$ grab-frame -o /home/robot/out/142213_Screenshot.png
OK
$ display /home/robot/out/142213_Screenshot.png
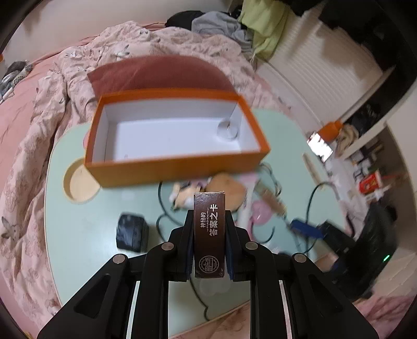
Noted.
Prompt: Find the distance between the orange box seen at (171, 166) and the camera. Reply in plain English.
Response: 18.1cm.

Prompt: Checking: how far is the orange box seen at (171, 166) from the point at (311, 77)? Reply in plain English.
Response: Roughly 81.7cm in a straight line.

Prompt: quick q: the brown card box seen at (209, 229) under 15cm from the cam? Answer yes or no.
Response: yes

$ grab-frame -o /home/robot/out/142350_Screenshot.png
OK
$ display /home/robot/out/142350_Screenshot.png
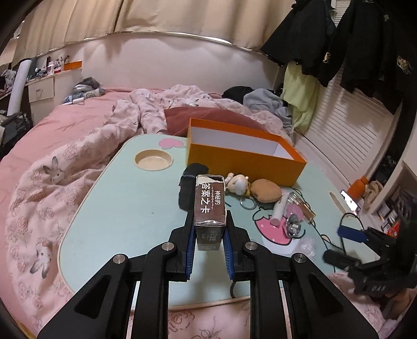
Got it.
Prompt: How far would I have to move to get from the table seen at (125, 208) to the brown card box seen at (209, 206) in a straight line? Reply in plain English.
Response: 15.1cm or so.

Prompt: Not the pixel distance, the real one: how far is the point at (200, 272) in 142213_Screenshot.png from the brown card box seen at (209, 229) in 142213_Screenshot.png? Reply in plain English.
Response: The distance is about 2.9cm.

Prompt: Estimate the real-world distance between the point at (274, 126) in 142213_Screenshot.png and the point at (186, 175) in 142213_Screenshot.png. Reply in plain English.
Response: Around 26.3cm, point to point.

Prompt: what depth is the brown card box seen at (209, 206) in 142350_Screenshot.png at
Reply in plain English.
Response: It's 9.7cm away.

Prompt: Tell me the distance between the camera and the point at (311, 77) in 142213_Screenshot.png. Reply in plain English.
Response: I'd say 55.5cm.

